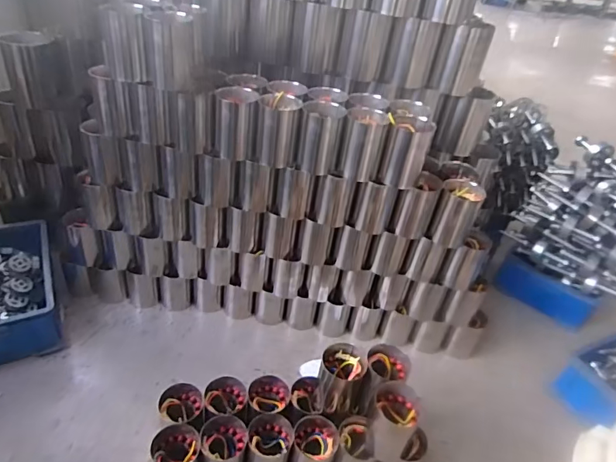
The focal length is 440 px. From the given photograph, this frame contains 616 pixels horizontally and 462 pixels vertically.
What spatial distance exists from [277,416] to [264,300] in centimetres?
36.2

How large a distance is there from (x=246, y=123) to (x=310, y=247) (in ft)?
1.115

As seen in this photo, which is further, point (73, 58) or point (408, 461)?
point (73, 58)

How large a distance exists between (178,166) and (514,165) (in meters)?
1.131

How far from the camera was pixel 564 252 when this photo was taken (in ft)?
4.280

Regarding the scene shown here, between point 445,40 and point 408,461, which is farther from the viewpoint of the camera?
point 445,40

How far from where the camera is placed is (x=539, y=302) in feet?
4.626

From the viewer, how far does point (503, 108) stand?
1464mm

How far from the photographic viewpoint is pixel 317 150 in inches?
36.42

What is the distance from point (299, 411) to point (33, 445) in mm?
547

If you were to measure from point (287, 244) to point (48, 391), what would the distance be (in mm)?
627

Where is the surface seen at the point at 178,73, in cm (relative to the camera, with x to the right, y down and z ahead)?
(-25.9, -31.5, 88.2)

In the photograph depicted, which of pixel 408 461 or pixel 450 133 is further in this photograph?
pixel 450 133

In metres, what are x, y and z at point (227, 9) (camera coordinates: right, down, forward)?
(-0.195, -0.538, 1.071)

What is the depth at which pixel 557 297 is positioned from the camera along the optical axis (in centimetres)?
137.0

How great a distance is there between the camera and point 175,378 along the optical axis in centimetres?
104.6

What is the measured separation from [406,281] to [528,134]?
0.713m

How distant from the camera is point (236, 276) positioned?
3.845ft

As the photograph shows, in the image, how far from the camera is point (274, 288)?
3.844 feet

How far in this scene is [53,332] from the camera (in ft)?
3.364

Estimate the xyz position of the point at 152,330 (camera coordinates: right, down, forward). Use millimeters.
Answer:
(-413, 265, 1171)

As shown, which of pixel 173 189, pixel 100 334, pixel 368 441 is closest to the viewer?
pixel 368 441

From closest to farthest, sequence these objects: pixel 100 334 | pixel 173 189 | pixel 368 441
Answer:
pixel 368 441 → pixel 173 189 → pixel 100 334
